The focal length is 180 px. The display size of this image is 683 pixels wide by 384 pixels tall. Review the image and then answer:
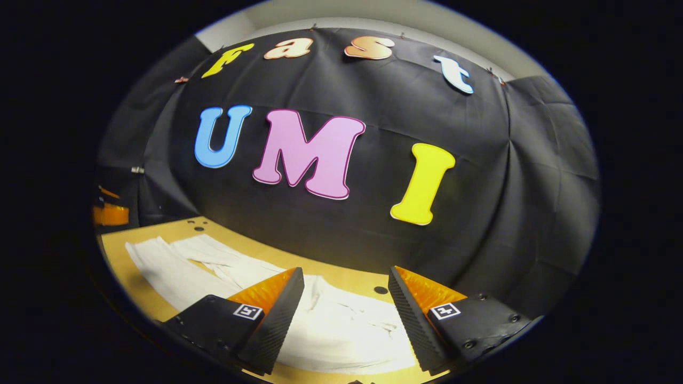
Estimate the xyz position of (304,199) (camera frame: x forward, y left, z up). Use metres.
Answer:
(0.526, 0.120, -0.011)

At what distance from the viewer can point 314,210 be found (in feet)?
1.749

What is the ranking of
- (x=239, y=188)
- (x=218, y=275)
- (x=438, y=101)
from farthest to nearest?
(x=239, y=188), (x=438, y=101), (x=218, y=275)

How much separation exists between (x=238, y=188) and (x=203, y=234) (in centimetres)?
29.9

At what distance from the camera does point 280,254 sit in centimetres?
63.5

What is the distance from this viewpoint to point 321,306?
1.121ft

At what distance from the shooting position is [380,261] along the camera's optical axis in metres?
0.562

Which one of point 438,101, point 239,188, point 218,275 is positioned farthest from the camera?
point 239,188

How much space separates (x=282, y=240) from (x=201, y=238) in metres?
0.367

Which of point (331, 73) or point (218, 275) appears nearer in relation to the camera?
point (218, 275)

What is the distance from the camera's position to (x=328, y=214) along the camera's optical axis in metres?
0.530

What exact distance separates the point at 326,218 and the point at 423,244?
347mm

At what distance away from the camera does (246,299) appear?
0.249ft

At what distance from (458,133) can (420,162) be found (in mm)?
207

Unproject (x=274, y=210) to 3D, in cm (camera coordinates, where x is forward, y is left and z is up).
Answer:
(55.5, 23.7, -5.8)

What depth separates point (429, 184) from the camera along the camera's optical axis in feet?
1.587

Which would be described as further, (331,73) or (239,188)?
(239,188)

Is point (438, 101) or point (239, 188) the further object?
point (239, 188)

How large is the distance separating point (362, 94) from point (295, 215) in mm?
503

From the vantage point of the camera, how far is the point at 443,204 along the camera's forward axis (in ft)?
1.613

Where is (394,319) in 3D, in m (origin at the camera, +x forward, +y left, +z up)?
(0.327, -0.137, -0.373)

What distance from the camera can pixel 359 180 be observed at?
19.67 inches
